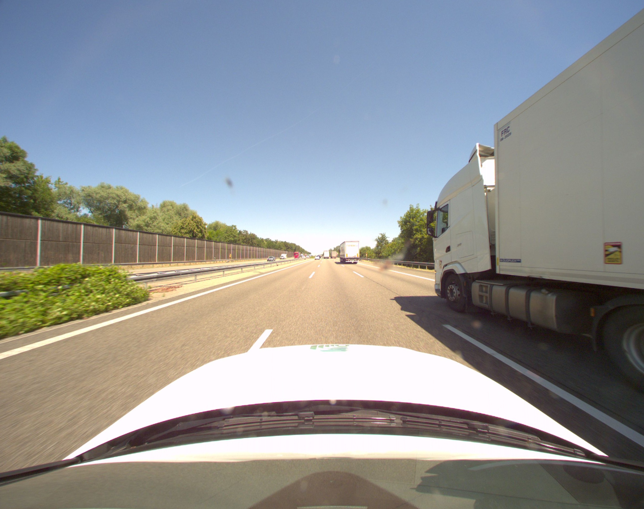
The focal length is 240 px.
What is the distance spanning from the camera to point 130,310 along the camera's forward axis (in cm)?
690

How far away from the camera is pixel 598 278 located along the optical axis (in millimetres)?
2905

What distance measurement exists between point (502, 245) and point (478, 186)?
1.52m

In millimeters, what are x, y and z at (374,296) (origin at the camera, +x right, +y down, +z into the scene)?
(1725, 1556, 8734)

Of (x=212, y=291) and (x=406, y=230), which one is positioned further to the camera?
(x=406, y=230)

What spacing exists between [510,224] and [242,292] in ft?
30.6

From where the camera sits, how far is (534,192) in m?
3.89

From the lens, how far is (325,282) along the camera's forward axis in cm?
1332

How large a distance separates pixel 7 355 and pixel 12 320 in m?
1.75

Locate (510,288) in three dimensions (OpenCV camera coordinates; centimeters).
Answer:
(343, 65, 449)

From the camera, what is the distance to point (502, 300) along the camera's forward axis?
467 cm

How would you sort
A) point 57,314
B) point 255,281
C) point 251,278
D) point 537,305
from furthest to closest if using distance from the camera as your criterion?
point 251,278 > point 255,281 > point 57,314 > point 537,305

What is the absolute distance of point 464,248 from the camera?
584 centimetres

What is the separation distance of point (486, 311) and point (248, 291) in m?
8.60

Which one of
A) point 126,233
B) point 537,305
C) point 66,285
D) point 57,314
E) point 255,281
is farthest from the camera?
point 126,233

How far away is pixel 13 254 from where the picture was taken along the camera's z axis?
21397 millimetres

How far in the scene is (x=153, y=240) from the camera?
3868cm

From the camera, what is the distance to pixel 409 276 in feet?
54.6

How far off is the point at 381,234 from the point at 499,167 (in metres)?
59.2

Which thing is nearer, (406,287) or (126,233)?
(406,287)

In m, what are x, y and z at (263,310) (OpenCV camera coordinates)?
(-1.76, 1.60, 6.76)

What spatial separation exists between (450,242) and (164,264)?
47016 mm

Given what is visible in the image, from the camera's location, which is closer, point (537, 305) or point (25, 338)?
point (537, 305)
